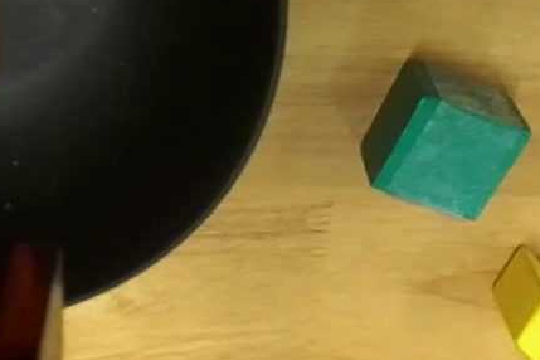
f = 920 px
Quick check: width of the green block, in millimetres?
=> 39
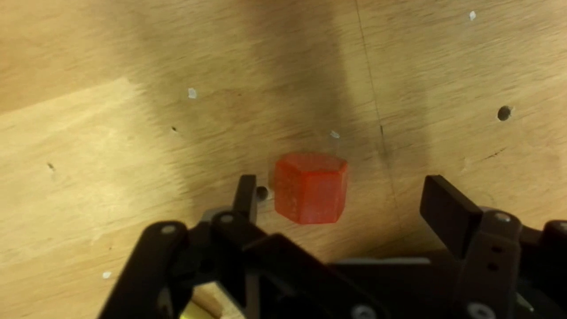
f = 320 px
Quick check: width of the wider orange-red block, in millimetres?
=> 37
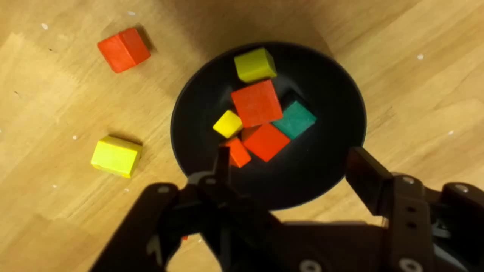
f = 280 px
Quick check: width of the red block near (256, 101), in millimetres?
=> 39
